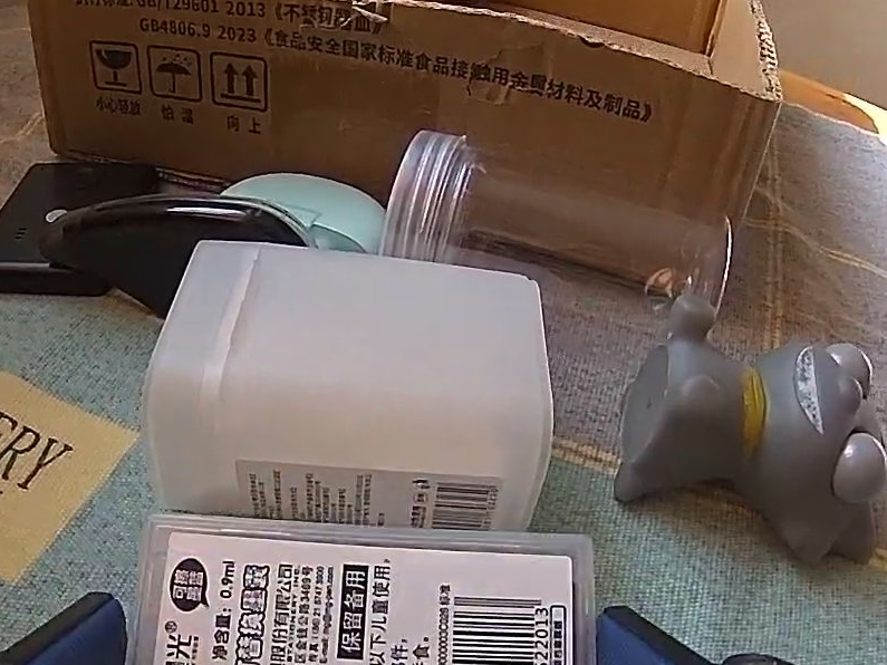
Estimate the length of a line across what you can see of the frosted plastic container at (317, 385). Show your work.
True size ≈ 8.1 cm
Edges: (148, 373), (552, 401)
Apparent size = sqrt((552 - 148)^2 + (401 - 373)^2) = 405 px
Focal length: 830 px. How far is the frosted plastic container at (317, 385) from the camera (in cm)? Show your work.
Depth = focal length * true size / apparent size = 830 * 8.1 / 405 = 16.6 cm
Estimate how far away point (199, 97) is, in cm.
25.9
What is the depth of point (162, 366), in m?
0.16
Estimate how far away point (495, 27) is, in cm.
21.1
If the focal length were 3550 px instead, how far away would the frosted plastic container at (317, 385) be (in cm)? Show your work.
Depth = focal length * true size / apparent size = 3550 * 8.1 / 405 = 71.0 cm
